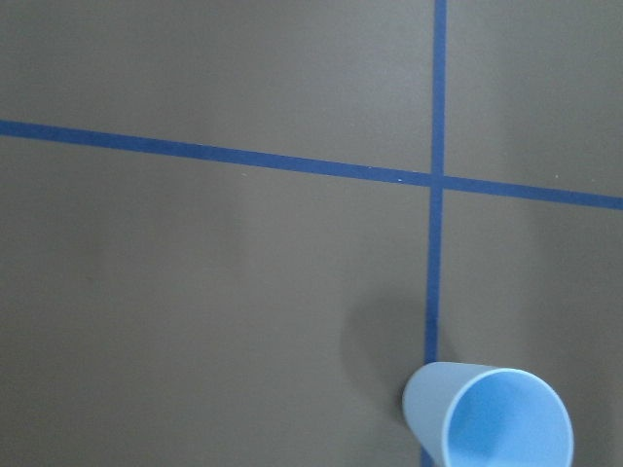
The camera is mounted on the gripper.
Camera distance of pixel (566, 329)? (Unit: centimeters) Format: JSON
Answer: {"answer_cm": 34.2}
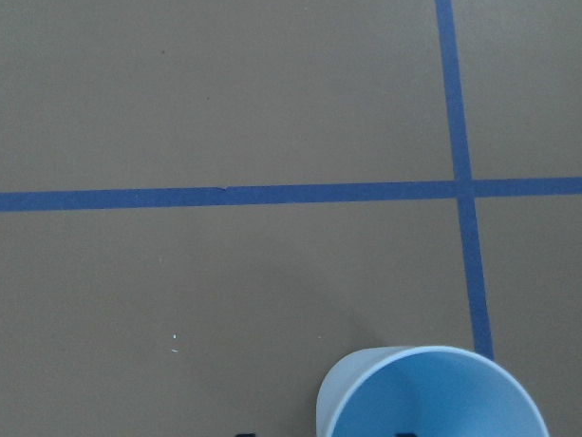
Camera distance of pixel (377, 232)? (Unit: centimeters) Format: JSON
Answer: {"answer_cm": 24.0}
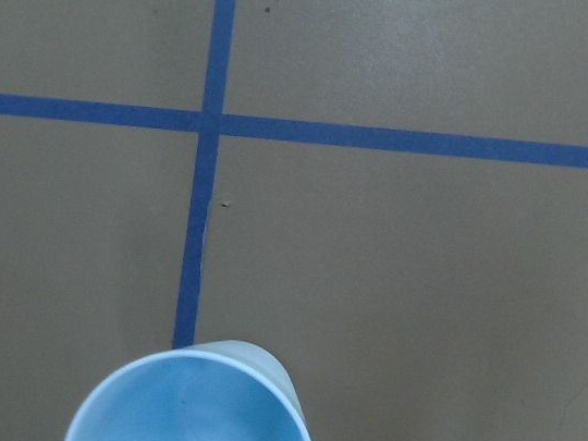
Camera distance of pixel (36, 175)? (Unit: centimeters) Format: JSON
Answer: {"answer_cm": 24.2}
